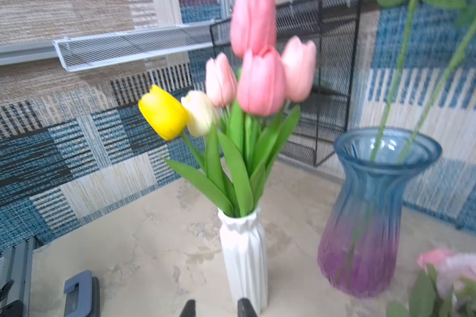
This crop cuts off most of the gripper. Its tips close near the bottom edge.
Input: How far must the arm move sideways so the gripper is aligned with the white vase at (241, 232)?
Output: 2.7 cm right.
Input: is the gripper right of the stem at (401, 55)
Write 1 for yes and 0 for no.
Output: 0
Input: Looking down the gripper's axis, how far ahead of the tips is the pink tulip at (252, 28)?
Output: Approx. 14.2 cm.
Input: how far are the fingertips from the salmon-pink tulip at (300, 54)?
Output: Approx. 18.6 cm.
Input: How much more must the gripper move forward for its fingers to be level with the white vase at (241, 232)?
Output: Approx. 14.8 cm.
